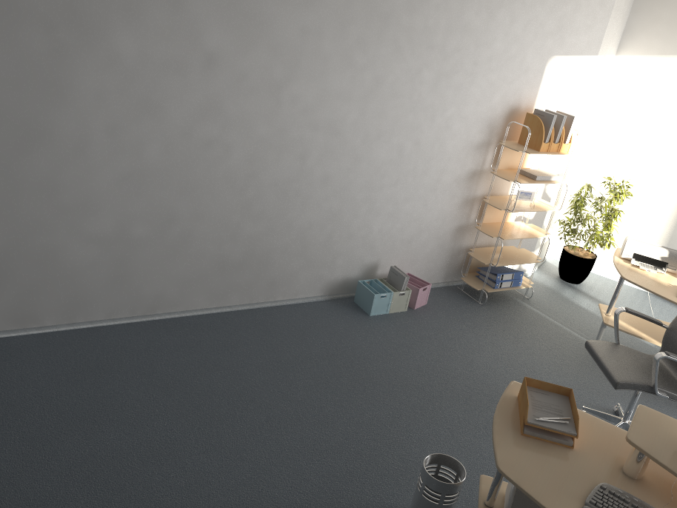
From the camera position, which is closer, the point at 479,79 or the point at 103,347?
the point at 103,347

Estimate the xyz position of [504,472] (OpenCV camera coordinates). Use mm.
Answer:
(662, 872, 2614)

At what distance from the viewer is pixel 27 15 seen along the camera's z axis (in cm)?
344

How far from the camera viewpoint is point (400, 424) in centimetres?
399

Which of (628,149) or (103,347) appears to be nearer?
(103,347)

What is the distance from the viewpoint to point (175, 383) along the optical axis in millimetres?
3955

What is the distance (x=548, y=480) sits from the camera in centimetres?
262

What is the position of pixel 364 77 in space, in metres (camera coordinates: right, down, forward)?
(0.18, -1.24, 4.65)

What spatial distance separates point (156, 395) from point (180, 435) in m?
0.39

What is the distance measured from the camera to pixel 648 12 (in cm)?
619

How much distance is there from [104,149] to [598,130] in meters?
4.89

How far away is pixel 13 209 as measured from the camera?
3818 mm

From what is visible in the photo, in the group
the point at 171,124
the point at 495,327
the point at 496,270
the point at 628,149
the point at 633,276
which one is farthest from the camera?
the point at 628,149

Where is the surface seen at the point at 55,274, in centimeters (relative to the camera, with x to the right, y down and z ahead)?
(-178, 13, 411)

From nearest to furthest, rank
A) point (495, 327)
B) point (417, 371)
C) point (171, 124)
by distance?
point (171, 124)
point (417, 371)
point (495, 327)

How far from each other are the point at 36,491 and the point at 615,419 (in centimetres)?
345

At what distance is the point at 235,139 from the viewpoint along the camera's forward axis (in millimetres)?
4352

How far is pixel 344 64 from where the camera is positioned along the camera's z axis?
178 inches

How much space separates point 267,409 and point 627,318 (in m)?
3.16

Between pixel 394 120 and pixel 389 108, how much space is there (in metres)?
0.11

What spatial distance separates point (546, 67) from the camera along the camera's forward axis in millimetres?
5512

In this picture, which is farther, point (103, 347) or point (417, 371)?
point (417, 371)

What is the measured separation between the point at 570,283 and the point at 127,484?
487cm
